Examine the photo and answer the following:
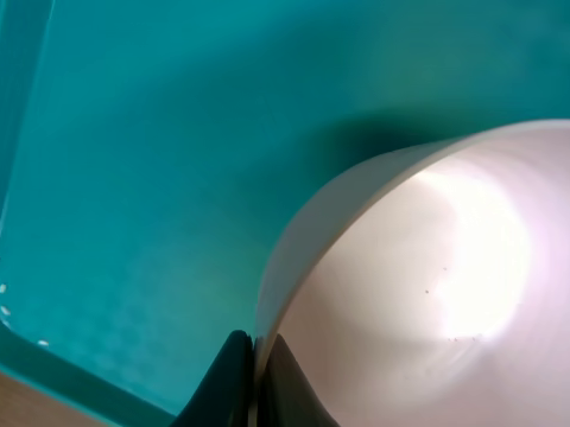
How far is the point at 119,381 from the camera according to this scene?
0.766 ft

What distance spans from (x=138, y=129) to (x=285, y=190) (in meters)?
0.079

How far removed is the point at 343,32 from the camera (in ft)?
0.545

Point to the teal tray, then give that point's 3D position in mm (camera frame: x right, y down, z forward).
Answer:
(140, 178), at (-74, -18, 193)

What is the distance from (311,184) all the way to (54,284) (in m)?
0.162

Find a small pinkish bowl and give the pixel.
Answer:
(448, 261)

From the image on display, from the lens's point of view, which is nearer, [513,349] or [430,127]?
[513,349]

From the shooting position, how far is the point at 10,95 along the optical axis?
179 millimetres

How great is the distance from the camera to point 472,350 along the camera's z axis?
14.8 centimetres

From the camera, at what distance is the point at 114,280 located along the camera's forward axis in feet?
0.697

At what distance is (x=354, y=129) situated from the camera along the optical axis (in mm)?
178

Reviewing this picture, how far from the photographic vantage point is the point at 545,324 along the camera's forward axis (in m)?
0.139

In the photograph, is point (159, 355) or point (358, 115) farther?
point (159, 355)

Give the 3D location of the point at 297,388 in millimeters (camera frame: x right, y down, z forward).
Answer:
(2, 29, 65)

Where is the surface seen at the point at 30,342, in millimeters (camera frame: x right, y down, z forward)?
(-161, 81, 229)

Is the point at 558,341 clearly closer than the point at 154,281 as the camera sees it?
Yes

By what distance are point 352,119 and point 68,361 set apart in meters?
0.222

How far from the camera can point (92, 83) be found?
0.181 metres

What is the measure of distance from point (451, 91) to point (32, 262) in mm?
238
